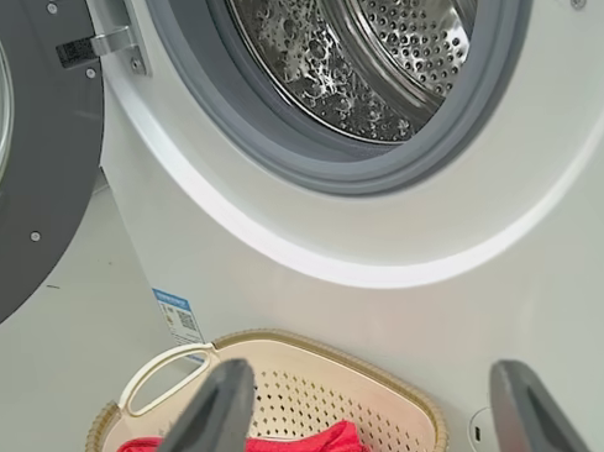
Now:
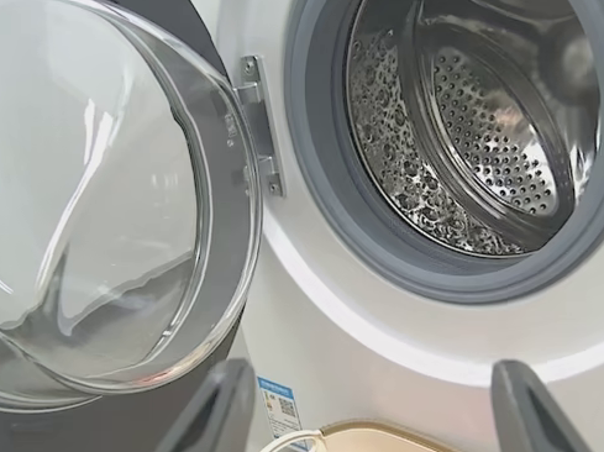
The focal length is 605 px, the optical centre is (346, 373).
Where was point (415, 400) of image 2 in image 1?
[311, 307]
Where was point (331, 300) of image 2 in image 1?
[215, 198]
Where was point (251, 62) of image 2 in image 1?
out of view
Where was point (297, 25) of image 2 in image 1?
out of view
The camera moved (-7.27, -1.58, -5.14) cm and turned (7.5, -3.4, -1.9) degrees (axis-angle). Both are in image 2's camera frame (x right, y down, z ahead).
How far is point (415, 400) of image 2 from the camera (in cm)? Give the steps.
Match in image 1: (311, 307)
Lens distortion: small
Corrected for the turn = (311, 307) rotated by (-7.5, 3.4, 1.9) degrees = (348, 386)
Shift in x = 348 - 415 = -67 px
Pixels from centre = 348 - 346 = 2 px
Depth = (focal length * move right - pixels from centre * move ahead) / shift = (605 * (-7.27) - 2 * (-5.14)) / (-67) = (-4398.35 - (-10.28)) / (-67) = -4388.07 / (-67) = 65.5 cm
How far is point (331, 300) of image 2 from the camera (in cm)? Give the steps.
Match in image 1: (215, 198)
Lens distortion: small
Corrected for the turn = (215, 198) rotated by (-7.5, 3.4, 1.9) degrees = (260, 279)
Shift in x = 260 - 331 = -71 px
Pixels from centre = 260 - 346 = -86 px
Depth = (focal length * move right - pixels from centre * move ahead) / shift = (605 * (-7.27) - (-86) * (-5.14)) / (-71) = (-4398.35 - 442.04) / (-71) = -4840.39 / (-71) = 68.2 cm
